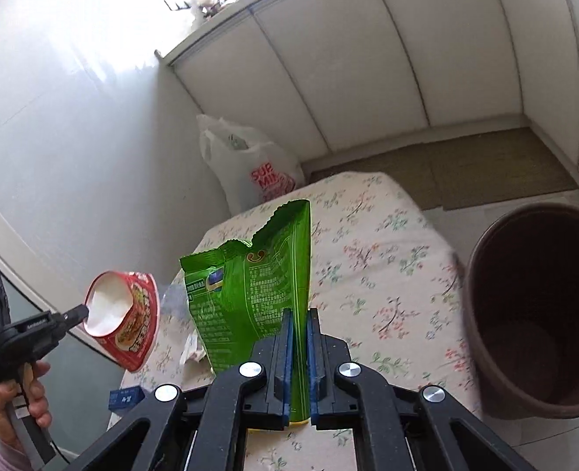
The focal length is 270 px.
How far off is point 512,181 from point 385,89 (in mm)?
511

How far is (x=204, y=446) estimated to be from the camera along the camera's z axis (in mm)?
45

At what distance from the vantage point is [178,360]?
40.8 centimetres

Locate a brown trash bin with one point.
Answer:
[556,311]

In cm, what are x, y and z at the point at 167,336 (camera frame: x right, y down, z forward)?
(-24.4, 19.5, 46.8)

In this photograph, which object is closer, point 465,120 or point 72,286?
point 72,286

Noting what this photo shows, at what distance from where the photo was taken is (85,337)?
1.341 feet

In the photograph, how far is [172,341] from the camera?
17.75 inches

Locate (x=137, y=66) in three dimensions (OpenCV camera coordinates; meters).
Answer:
(-0.555, -0.619, 0.723)

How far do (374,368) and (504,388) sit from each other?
14.2cm

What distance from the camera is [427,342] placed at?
0.796ft

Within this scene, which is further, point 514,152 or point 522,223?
point 514,152

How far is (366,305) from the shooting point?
316 mm

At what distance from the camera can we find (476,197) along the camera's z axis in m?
0.633

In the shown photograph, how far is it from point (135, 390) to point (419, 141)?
1118mm

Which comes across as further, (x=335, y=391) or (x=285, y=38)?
(x=285, y=38)

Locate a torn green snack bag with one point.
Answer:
[254, 289]

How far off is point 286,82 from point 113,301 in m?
0.864

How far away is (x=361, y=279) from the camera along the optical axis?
0.345 meters
